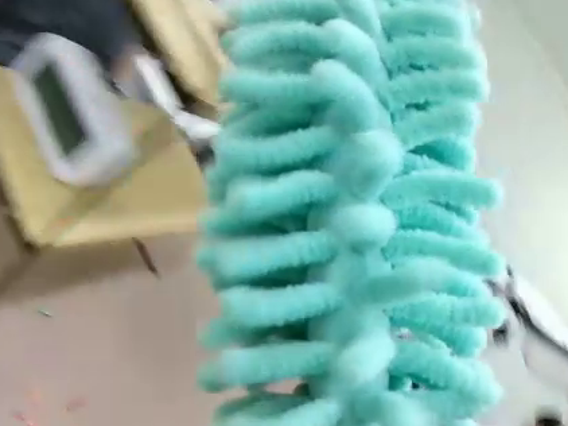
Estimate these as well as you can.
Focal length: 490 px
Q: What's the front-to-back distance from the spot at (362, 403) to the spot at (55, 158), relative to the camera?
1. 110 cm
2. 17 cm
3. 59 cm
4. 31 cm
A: 4.
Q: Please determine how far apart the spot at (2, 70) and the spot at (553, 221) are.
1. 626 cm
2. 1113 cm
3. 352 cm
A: 3.
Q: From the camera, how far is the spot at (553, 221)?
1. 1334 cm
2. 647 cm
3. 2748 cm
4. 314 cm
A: 4.
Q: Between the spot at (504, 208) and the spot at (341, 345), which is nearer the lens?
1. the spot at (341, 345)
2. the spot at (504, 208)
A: 1.
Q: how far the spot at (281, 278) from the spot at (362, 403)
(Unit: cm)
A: 3 cm
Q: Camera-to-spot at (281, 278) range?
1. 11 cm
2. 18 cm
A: 1.
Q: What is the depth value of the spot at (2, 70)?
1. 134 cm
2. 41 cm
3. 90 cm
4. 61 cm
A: 2.
